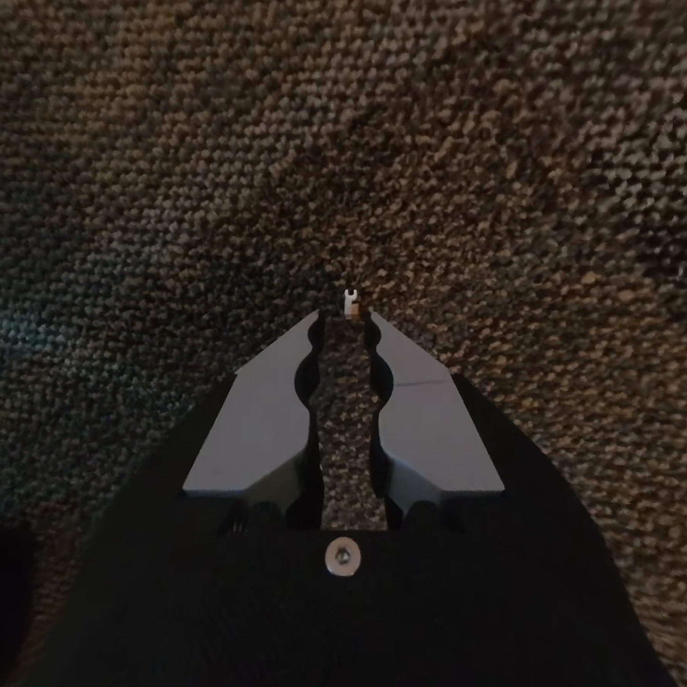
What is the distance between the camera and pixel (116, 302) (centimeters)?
17.9 cm, roughly.
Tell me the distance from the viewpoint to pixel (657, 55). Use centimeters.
Approximately 13.2 cm.
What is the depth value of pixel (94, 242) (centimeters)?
It's about 17.9 cm away.
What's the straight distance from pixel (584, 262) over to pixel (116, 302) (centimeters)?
Just about 24.7 cm.
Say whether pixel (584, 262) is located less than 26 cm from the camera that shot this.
Yes.
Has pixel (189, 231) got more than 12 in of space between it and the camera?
No.
